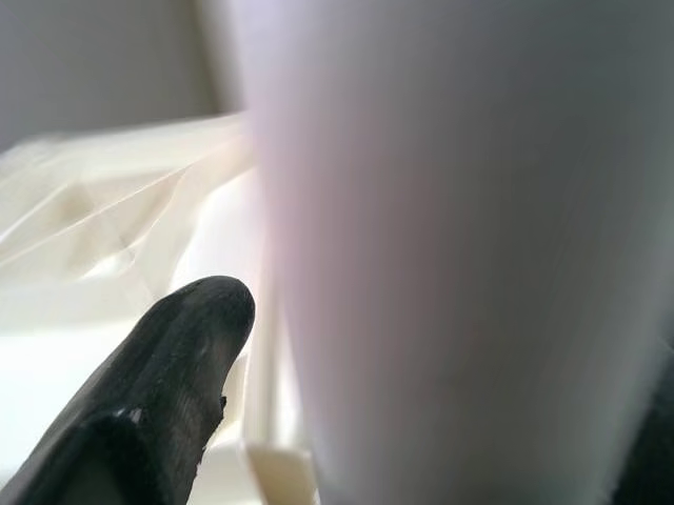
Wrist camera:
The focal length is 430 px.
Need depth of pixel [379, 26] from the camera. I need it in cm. 6.1 centimeters.
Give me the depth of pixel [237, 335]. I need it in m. 0.080 meters.
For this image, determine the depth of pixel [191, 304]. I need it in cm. 7.5 centimeters.
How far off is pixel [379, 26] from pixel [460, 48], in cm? 1.2 centimeters.
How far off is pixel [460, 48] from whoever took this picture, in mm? 58 millimeters.
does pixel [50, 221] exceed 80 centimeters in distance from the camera Nope.
